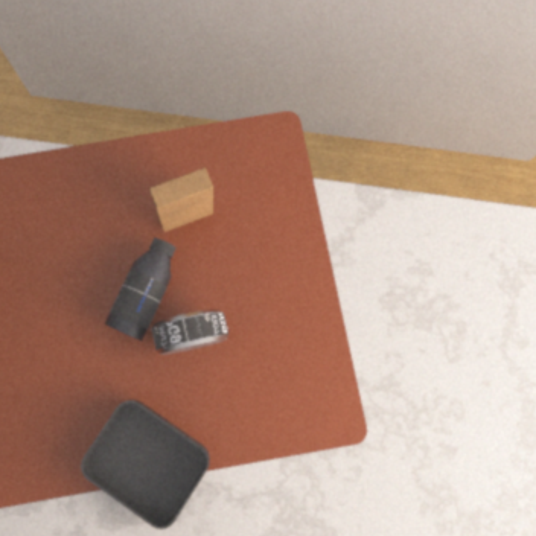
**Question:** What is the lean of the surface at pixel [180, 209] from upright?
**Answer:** 0 degrees.

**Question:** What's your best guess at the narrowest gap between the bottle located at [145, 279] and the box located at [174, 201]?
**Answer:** 0.7 in.

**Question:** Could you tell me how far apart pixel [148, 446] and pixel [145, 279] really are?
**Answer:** 7.7 in.

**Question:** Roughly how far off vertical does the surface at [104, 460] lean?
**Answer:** 90 degrees.

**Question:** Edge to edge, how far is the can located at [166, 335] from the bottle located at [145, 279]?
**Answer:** 0.3 in.

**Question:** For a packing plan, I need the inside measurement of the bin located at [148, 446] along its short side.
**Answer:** 3.7 in.

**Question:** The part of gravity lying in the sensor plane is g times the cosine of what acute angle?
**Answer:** 79 degrees.

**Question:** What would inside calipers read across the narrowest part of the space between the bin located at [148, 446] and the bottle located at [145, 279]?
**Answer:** 2.7 in.

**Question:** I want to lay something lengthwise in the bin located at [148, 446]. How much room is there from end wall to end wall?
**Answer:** 4.6 in.

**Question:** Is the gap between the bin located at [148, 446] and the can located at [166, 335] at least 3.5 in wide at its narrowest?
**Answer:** No.

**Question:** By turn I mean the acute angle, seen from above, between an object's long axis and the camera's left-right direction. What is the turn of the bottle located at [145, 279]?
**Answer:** 67 degrees.

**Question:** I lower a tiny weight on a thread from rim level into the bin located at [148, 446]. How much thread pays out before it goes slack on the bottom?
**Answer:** 1.2 in.

